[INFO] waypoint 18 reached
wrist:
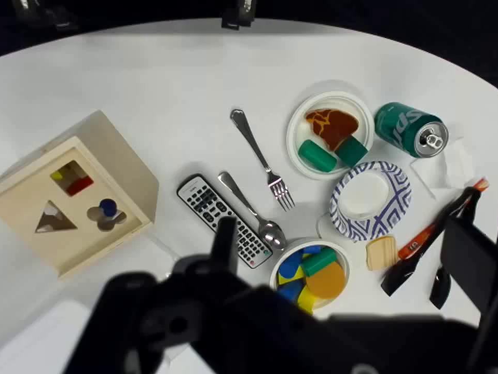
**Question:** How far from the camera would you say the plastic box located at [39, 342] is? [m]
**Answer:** 0.551 meters

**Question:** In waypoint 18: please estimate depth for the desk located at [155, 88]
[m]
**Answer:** 0.558 meters

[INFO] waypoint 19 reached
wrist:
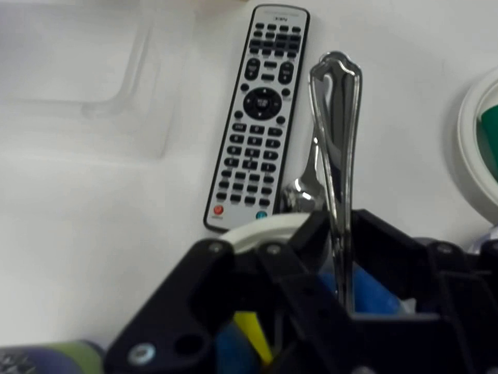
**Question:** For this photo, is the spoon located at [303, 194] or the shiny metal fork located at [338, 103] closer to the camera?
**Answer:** The shiny metal fork

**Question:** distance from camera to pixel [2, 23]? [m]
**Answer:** 0.369 meters

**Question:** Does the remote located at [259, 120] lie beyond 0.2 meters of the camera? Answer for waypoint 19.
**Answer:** Yes

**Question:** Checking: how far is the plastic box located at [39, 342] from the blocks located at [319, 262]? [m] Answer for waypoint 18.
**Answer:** 0.448 meters

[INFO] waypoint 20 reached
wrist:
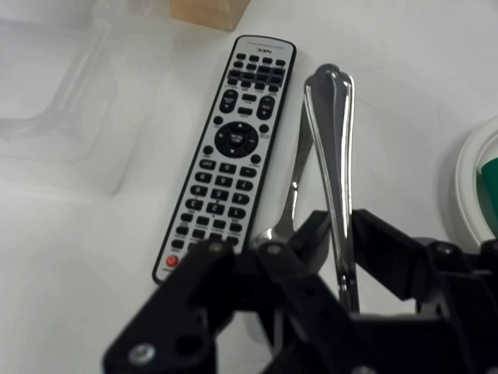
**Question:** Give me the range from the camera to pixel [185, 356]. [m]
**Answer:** 0.080 meters

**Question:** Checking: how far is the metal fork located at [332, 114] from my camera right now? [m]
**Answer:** 0.156 meters

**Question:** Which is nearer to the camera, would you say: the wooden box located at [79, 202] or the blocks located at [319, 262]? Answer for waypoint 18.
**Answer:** The wooden box

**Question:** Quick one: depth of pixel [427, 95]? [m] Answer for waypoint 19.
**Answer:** 0.308 meters

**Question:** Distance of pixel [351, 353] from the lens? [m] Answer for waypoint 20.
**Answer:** 0.071 meters

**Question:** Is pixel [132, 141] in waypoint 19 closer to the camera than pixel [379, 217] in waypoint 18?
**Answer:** Yes

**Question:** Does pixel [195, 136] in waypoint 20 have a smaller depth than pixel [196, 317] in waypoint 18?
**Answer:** No

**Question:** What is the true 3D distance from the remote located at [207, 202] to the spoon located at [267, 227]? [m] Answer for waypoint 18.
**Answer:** 0.118 meters

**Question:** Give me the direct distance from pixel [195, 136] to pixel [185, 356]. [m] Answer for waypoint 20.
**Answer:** 0.219 meters

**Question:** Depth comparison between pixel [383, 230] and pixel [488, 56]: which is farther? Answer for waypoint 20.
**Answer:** Pixel [488, 56]

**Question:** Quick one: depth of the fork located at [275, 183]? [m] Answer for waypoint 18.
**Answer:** 0.650 meters

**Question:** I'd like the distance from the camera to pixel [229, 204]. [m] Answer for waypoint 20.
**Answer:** 0.238 meters

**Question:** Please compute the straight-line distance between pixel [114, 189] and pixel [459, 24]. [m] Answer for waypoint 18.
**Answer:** 1.442 meters

